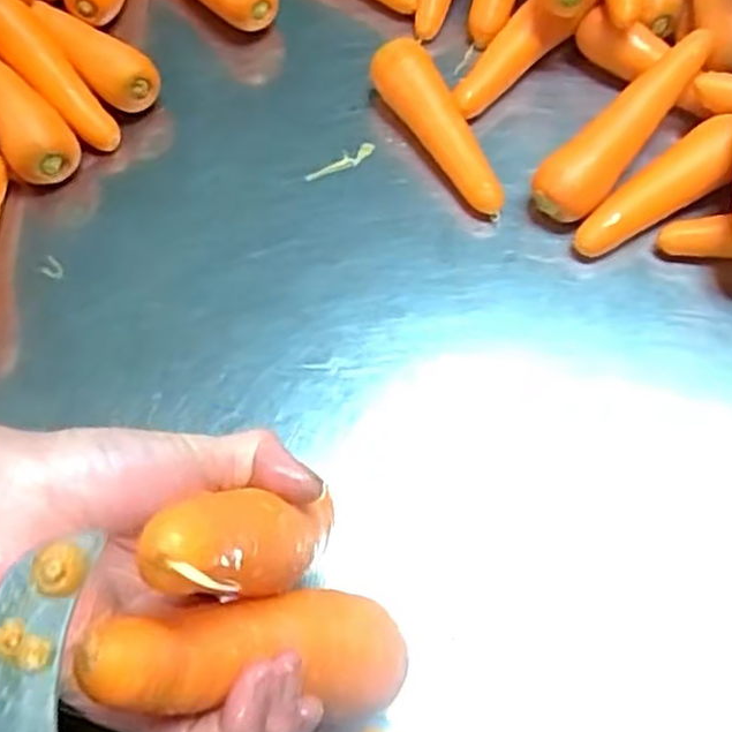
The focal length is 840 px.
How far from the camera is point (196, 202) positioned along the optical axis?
0.611 metres

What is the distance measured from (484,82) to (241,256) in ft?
0.798

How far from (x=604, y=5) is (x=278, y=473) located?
20.69 inches

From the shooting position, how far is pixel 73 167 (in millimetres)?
610

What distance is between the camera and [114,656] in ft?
0.741

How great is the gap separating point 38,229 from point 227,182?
5.58 inches

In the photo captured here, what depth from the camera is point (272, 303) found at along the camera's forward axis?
0.561 m

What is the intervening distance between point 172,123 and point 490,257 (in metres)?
0.293

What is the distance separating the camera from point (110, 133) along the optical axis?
2.061 ft

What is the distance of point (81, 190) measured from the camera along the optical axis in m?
0.637

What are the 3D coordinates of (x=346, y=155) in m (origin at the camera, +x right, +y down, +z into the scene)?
(-0.015, -0.164, 0.627)

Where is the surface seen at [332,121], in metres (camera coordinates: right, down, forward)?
(-0.027, -0.196, 0.648)

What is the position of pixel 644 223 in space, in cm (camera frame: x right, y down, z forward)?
(19.7, -10.3, 58.3)

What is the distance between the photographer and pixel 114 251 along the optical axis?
0.587 meters

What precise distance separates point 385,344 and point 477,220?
12.7 cm

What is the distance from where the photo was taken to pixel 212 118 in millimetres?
681

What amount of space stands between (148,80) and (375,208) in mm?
207

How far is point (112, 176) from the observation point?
0.648m
